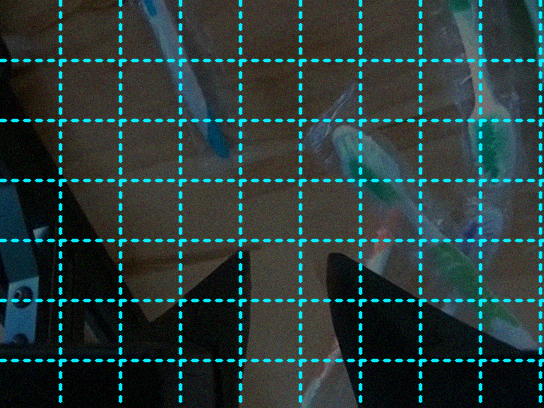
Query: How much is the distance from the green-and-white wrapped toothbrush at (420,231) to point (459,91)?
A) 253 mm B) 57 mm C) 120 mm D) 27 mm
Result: B)
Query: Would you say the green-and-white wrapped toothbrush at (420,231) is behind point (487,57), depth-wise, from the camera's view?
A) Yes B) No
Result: A)
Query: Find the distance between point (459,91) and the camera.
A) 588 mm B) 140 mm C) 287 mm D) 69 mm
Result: B)
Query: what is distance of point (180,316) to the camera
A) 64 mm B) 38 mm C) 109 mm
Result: A)
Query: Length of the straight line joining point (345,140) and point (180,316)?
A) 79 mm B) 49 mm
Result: A)
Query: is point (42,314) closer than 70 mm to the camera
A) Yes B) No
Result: B)
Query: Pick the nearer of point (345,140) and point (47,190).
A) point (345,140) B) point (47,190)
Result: A)
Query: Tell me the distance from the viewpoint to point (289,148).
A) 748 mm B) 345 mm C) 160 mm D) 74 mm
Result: C)
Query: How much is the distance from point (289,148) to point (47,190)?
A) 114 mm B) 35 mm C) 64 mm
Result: A)
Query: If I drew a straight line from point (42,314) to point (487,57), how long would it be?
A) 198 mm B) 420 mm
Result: A)
